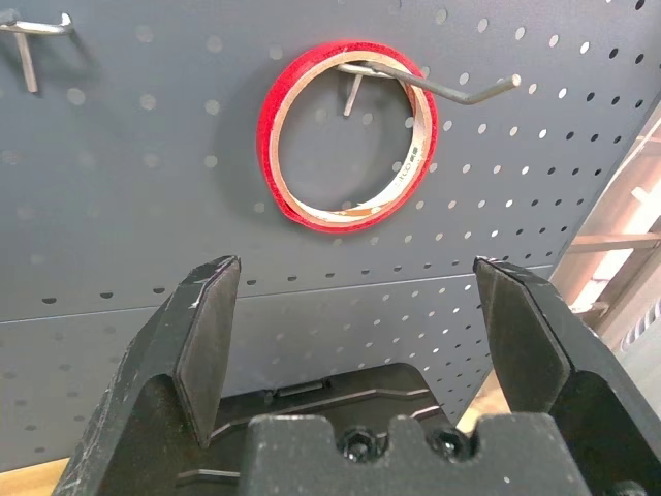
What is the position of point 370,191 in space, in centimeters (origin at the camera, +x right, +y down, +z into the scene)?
(2.5, -3.1, 22.7)

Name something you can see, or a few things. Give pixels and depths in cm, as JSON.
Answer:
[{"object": "red tape roll", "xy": [349, 135], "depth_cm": 20.3}]

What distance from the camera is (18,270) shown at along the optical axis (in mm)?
182

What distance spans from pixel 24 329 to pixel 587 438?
23.2 cm

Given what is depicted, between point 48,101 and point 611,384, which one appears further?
point 48,101

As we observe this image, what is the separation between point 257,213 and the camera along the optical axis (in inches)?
8.29

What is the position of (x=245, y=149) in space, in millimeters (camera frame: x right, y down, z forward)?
(-37, -45, 189)

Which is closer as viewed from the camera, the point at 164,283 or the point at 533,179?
the point at 164,283

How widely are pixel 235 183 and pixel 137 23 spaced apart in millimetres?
75

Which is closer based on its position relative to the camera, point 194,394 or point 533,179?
point 194,394

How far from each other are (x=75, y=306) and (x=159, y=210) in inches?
2.65

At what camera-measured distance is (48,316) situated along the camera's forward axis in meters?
0.200

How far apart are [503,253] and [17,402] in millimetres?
325

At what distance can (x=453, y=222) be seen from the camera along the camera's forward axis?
0.880 ft

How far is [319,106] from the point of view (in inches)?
7.41

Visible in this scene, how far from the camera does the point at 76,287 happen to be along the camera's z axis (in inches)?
7.74

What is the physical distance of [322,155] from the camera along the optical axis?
0.204 metres

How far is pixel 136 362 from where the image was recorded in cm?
7.8
